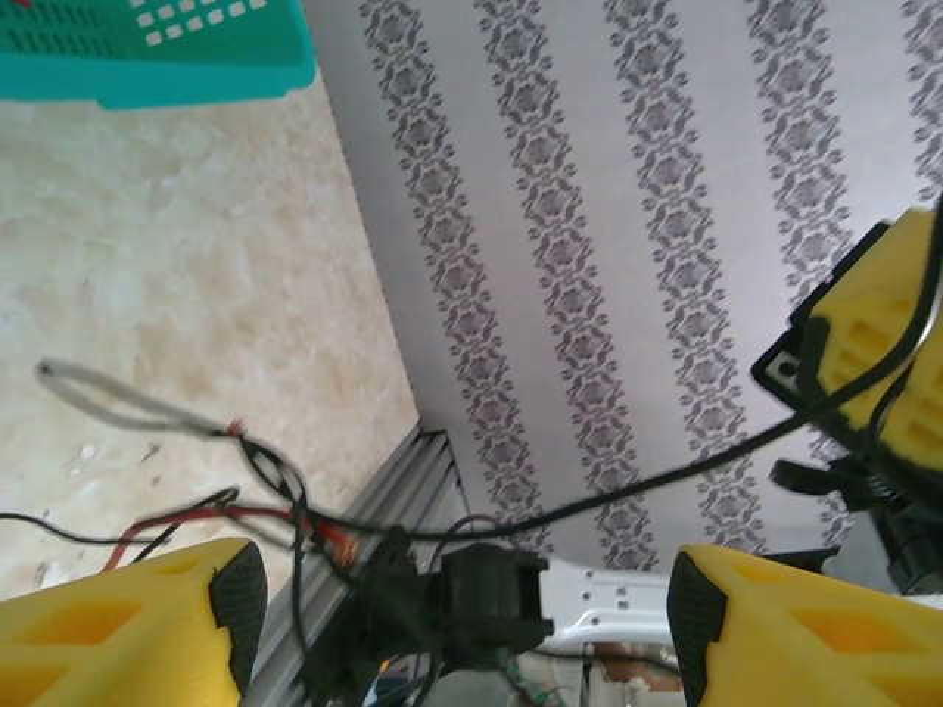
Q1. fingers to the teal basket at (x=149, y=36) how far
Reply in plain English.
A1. The gap between the jaw tips and the teal basket at (x=149, y=36) is about 389 mm.

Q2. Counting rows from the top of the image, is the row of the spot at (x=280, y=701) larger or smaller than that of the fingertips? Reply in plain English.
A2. The row number is larger for the spot at (x=280, y=701).

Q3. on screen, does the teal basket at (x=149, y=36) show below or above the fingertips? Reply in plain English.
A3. In the image, the teal basket at (x=149, y=36) is above the fingertips.

